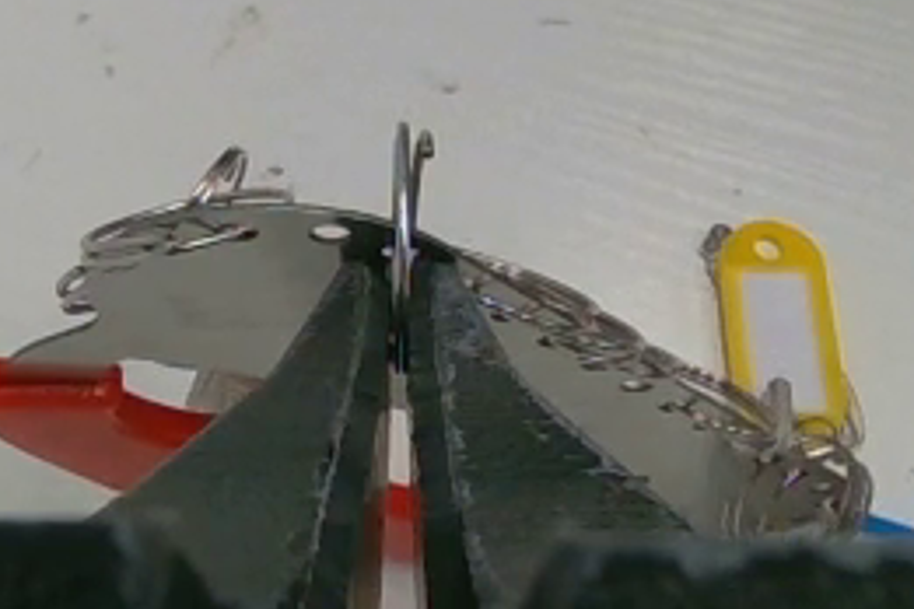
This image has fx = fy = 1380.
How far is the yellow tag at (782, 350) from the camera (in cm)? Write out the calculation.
Physical span: about 4.3 cm
Edges: (756, 221), (798, 424)
Span in the image = sqrt((798 - 756)^2 + (424 - 221)^2) = 207 px
Distance from the camera = focal length * physical span / span in the image = 1380 * 4.3 / 207 = 28.7 cm
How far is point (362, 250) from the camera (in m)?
0.150
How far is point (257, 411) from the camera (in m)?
0.100
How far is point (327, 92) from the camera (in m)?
0.309
